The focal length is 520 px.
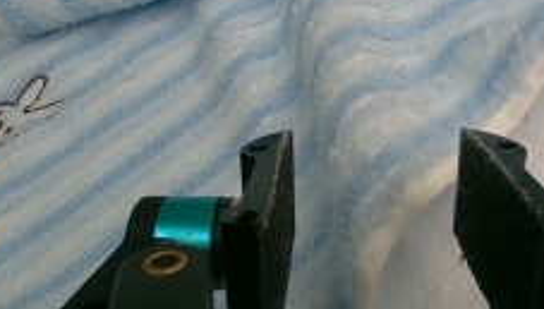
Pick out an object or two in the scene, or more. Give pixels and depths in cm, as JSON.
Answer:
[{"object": "towel", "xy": [176, 49], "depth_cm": 18.4}]

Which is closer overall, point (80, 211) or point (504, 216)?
point (504, 216)

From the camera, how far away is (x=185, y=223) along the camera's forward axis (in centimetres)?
7.8

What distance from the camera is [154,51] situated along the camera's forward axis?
18.5 centimetres

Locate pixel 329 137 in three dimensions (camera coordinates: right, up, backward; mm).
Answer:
(15, 4, -129)

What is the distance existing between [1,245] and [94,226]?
0.027 metres

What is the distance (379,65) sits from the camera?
135 millimetres

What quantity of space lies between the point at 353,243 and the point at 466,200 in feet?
0.096

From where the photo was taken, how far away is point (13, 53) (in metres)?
0.198

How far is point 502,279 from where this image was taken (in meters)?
0.079

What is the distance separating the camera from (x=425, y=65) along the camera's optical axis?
13.9 cm

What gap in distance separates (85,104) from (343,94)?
9.2 cm

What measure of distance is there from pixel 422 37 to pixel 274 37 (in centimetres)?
5.2

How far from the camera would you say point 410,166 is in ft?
0.353

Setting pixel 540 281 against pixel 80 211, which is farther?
pixel 80 211

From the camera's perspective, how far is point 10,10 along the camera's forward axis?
196 millimetres

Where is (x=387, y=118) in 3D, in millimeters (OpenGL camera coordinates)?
(27, 8, -118)

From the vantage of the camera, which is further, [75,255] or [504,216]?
[75,255]
